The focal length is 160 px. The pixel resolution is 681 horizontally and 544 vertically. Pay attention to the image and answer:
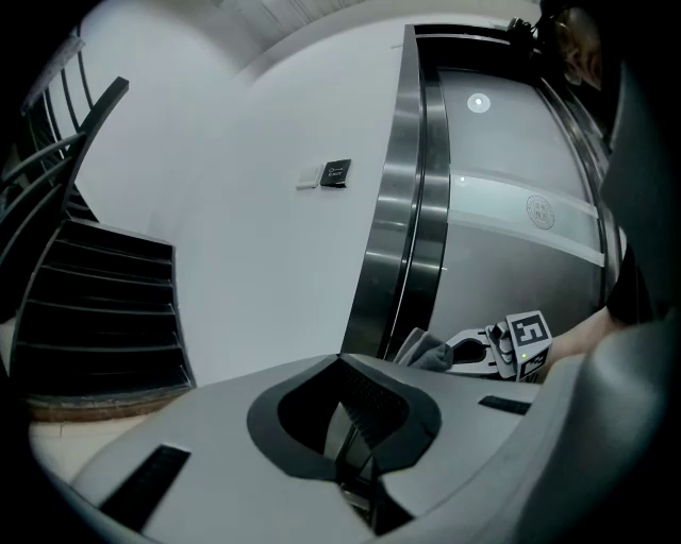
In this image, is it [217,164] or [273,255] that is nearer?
[273,255]

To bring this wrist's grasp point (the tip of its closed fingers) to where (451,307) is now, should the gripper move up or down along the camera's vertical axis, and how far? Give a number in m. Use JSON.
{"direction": "down", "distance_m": 0.063}

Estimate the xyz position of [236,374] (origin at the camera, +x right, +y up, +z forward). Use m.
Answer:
(-0.412, -0.429, 0.502)

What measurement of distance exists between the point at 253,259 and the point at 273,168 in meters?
0.401

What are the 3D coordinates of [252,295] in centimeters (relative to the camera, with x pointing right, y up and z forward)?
(-30.0, -9.9, 50.5)

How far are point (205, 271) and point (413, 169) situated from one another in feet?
3.409

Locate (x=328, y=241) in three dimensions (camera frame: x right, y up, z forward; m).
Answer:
(-0.031, 0.064, 0.399)

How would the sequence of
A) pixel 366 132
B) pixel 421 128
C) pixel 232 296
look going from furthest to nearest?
pixel 232 296, pixel 366 132, pixel 421 128

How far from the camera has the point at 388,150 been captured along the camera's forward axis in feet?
1.076

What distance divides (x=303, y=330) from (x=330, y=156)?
527 millimetres

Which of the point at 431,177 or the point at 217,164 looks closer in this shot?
the point at 431,177

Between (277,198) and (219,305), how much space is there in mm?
536

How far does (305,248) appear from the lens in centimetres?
42.8

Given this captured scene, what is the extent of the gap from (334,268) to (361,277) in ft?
0.271

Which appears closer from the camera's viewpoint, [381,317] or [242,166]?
[381,317]

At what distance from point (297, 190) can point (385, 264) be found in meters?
0.388

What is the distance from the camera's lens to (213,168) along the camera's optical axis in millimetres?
1012

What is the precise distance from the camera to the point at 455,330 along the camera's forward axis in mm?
385

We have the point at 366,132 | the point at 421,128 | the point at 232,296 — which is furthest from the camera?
the point at 232,296

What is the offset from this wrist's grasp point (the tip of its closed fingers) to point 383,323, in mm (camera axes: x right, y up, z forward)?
(71, -51, 171)

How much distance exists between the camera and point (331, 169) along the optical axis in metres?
0.434

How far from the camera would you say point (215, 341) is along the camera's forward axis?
0.609 metres

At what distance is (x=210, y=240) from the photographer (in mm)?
773

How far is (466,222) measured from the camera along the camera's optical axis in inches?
16.25

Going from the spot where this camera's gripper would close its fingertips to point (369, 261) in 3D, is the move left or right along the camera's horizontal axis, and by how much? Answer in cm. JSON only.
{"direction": "right", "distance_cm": 5.0}

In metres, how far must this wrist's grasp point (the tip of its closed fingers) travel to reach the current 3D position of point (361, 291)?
0.205

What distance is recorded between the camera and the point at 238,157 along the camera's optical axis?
2.674 ft
